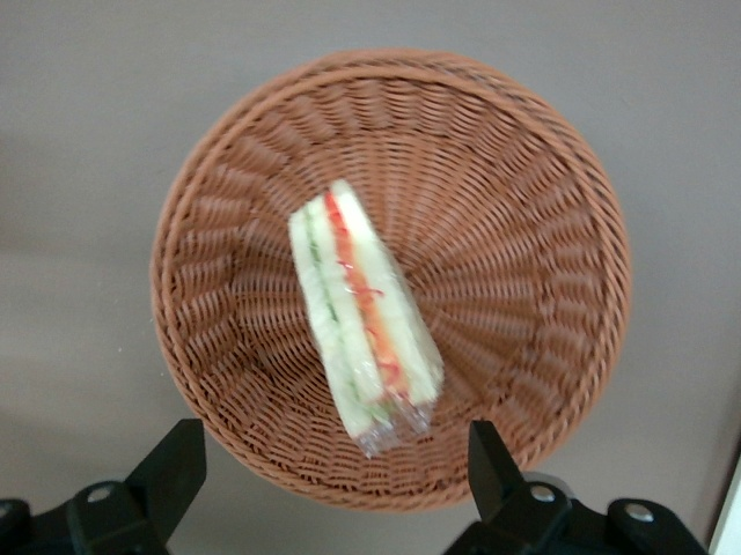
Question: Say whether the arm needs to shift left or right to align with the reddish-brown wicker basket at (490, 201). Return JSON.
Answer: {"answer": "right"}

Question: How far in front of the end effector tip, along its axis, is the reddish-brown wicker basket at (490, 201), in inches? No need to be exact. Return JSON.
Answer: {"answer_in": 6}

